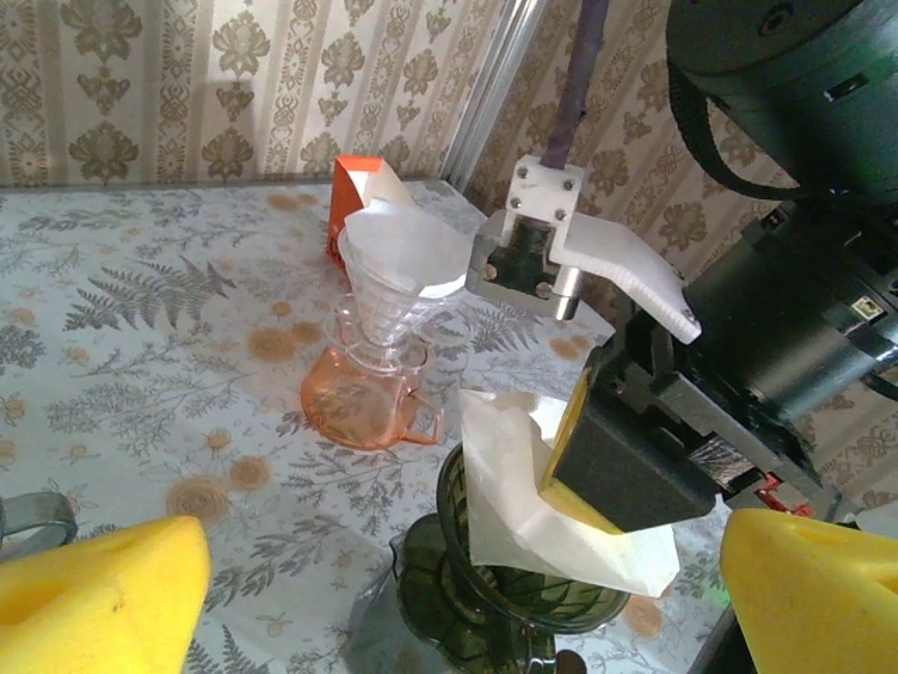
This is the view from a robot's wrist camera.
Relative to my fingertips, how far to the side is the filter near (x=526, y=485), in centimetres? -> 2.8 to the right
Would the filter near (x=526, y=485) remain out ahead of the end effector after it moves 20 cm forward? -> no
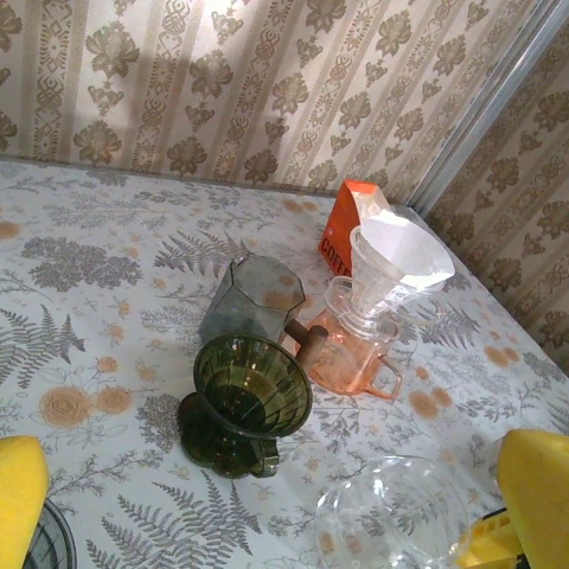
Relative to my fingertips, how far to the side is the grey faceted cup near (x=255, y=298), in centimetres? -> 1.2 to the left
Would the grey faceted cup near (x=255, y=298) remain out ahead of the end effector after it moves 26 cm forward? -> yes
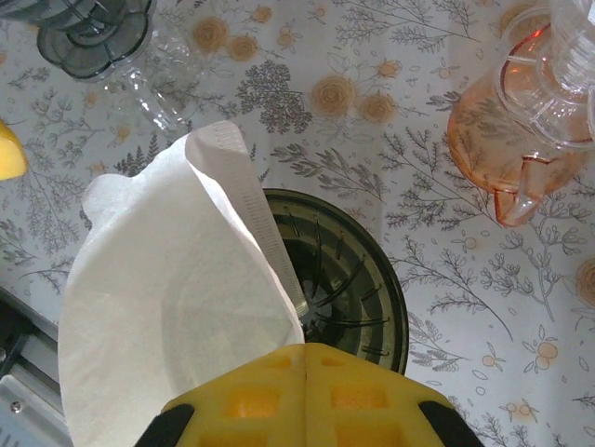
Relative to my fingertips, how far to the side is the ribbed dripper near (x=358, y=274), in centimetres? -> 2.2 to the right
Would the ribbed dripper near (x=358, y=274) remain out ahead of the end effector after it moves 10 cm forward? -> no
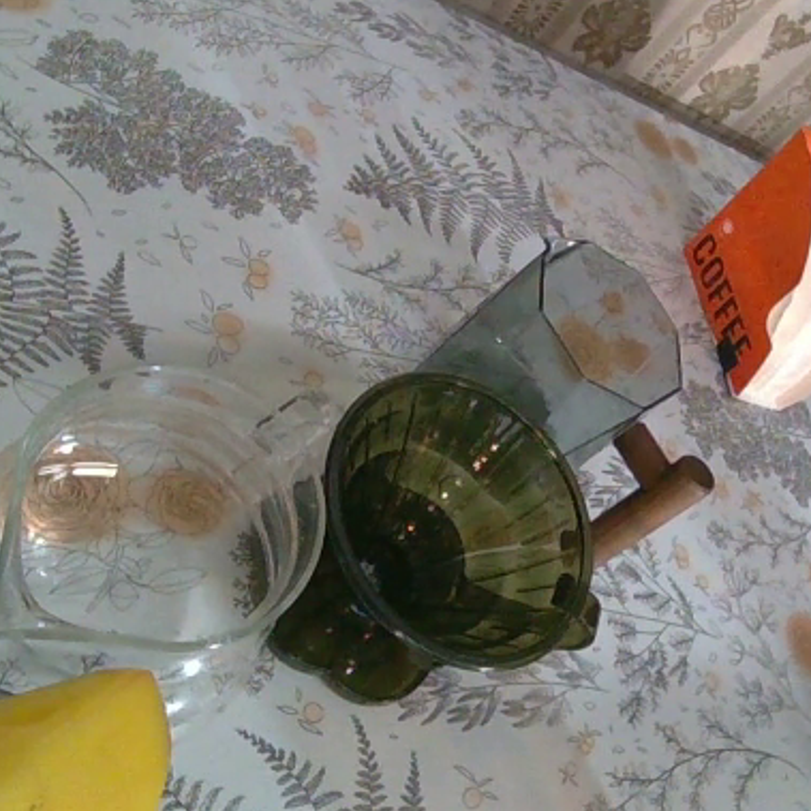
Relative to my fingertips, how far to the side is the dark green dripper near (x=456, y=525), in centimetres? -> 2.6 to the left
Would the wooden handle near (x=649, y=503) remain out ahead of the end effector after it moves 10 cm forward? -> yes
